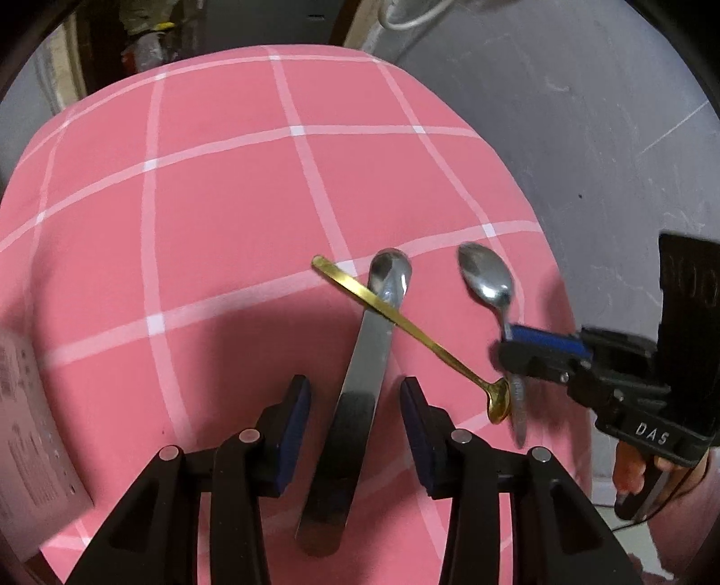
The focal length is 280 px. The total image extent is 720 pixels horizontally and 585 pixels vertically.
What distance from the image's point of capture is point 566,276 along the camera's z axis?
47.3 cm

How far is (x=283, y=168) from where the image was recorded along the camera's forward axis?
0.150m

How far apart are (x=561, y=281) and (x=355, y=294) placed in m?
0.199

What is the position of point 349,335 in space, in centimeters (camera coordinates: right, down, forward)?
(-0.3, 1.1, 13.7)

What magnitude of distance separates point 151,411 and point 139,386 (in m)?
0.013

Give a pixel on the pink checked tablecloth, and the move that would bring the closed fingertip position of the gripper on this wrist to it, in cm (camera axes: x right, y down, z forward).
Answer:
(203, 203), offset (-8.6, -9.7, 0.0)

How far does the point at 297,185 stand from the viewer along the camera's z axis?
0.150m

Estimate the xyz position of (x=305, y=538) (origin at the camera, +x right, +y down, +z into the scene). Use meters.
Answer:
(-0.024, 0.106, 0.097)

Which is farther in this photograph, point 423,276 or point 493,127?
point 493,127

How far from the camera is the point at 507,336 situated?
148 mm

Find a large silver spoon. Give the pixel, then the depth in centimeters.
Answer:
(365,360), 12.7 centimeters

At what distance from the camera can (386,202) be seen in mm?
163

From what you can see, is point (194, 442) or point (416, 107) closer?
point (194, 442)

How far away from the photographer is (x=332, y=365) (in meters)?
0.131

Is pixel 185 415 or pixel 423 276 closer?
pixel 185 415

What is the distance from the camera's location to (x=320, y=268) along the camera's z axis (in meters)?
0.137

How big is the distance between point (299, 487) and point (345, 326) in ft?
0.268

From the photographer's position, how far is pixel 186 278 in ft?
0.396

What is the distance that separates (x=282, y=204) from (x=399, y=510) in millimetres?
178

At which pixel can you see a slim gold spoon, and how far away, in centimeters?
(405, 329), 13.8 centimeters
